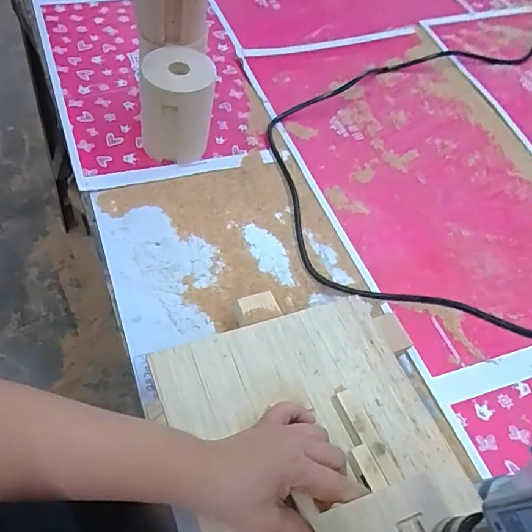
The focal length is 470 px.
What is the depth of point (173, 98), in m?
0.500
